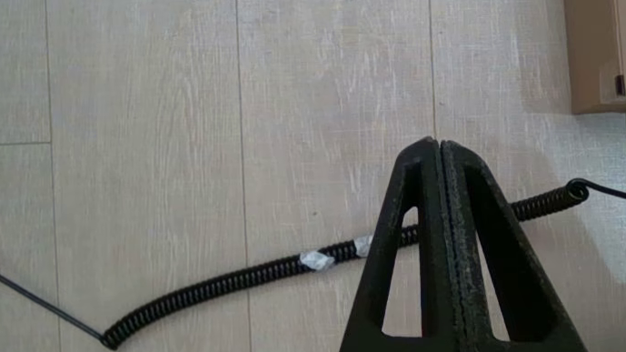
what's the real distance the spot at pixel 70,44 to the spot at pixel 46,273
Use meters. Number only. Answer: 0.251
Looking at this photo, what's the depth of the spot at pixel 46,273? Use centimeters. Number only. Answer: 67.9
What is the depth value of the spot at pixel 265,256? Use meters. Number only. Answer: 0.653
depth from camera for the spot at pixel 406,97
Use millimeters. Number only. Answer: 641
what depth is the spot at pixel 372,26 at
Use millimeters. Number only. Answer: 648
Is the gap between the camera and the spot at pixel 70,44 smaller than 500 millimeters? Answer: no
